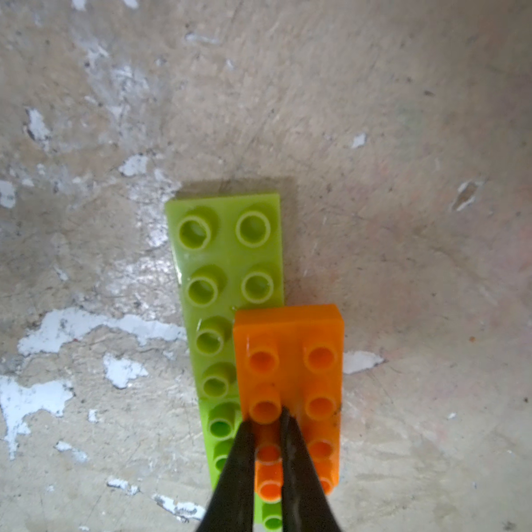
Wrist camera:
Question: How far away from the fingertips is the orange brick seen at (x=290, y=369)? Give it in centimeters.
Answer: 2.5

